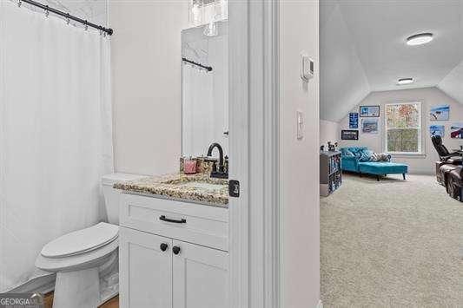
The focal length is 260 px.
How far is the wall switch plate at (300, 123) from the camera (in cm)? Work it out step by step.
Edge pixels: (299, 111), (299, 140)
Actual size ≈ 12.9 cm
Apparent size = 140 - 111 = 29 px
Distance = focal length * actual size / apparent size = 260 * 12.9 / 29 = 115.7 cm
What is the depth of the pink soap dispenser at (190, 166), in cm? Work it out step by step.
Edge pixels: (189, 157), (189, 174)
Actual size ≈ 11.7 cm
Apparent size = 174 - 157 = 17 px
Distance = focal length * actual size / apparent size = 260 * 11.7 / 17 = 178.9 cm
